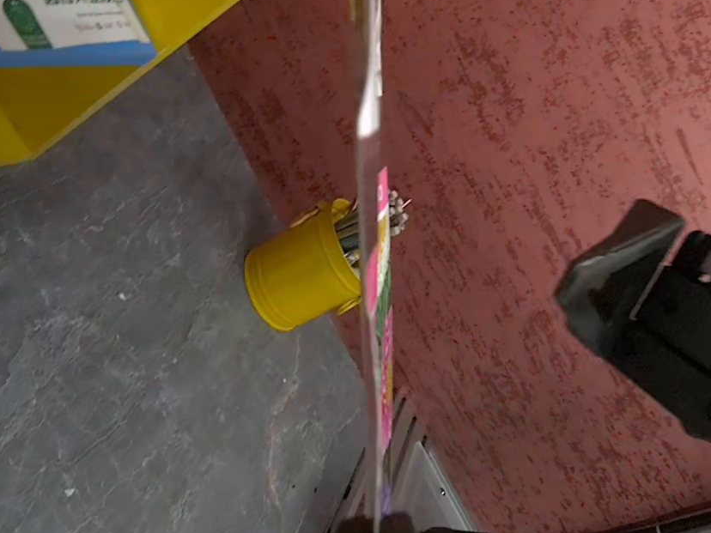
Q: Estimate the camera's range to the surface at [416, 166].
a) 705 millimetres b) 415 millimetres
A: a)
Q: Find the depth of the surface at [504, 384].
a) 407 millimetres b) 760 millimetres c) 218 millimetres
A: b)
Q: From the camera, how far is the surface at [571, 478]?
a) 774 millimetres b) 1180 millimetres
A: a)
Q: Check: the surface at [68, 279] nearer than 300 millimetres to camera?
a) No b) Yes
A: a)
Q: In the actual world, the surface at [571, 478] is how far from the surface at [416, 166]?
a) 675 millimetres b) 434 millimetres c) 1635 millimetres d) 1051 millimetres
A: b)
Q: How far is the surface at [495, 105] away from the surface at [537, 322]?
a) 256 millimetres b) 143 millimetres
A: a)
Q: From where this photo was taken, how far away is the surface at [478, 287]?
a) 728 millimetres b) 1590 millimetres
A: a)
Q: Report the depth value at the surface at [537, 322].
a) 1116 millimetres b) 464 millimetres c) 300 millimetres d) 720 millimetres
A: d)
